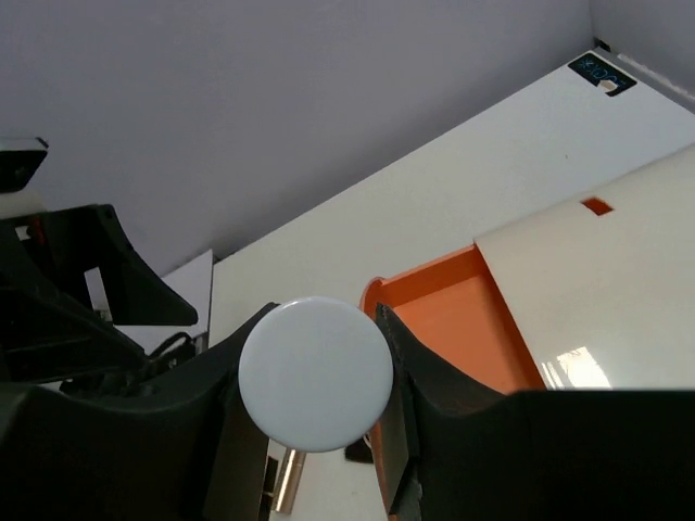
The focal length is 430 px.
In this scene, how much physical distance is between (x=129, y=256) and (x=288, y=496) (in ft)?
0.954

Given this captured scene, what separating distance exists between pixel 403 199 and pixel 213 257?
0.380 m

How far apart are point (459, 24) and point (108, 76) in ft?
1.611

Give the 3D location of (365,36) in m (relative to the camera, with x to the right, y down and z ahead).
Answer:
(0.024, -0.321, 0.588)

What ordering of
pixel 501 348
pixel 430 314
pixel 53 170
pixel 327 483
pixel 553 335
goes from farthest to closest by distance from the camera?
pixel 53 170 > pixel 327 483 > pixel 430 314 > pixel 501 348 > pixel 553 335

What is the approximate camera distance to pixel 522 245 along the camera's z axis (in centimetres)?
19.6

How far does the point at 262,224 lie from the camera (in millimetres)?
785

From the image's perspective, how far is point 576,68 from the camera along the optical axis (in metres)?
0.603

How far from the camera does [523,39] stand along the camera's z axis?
0.629 m

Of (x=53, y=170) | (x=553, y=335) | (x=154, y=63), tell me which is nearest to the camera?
(x=553, y=335)

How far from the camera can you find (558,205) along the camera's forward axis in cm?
21.7

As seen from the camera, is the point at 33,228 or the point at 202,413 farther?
the point at 33,228

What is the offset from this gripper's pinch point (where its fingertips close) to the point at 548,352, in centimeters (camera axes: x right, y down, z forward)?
(8.1, 1.5, 0.8)

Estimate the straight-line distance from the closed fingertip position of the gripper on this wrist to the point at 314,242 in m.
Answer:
0.529

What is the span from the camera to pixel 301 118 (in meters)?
0.656

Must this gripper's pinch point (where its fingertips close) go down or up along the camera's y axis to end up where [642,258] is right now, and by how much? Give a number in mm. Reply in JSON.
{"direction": "up", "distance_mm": 20}

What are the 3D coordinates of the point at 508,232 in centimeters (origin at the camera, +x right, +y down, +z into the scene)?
(8.0, -1.7, 21.1)

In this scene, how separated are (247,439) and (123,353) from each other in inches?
8.35

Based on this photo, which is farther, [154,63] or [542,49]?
[542,49]

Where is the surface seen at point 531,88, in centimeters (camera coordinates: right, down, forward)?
(27.2, -26.5, 62.5)

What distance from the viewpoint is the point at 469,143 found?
0.623 meters

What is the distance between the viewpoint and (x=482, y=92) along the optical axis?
0.679m

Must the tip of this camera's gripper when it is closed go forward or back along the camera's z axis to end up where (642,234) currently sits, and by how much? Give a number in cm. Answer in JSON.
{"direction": "forward", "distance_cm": 1.9}

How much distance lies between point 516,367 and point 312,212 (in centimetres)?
53.2

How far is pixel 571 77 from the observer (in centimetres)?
59.6

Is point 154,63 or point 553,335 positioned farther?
point 154,63

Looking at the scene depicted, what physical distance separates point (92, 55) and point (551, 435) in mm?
682
